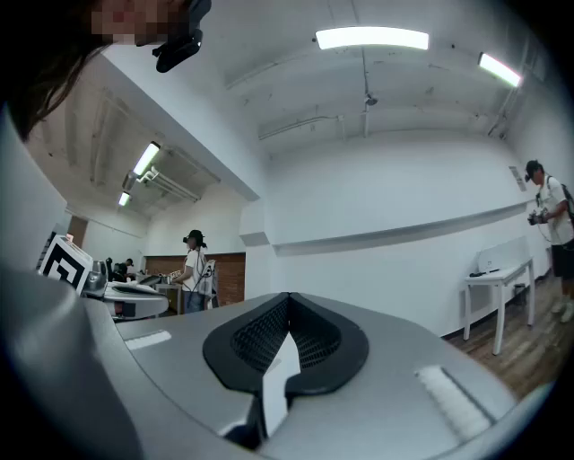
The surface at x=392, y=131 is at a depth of 1.61 meters.
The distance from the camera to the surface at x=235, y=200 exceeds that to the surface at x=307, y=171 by 0.49 meters.
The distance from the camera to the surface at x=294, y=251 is 1.81 meters.
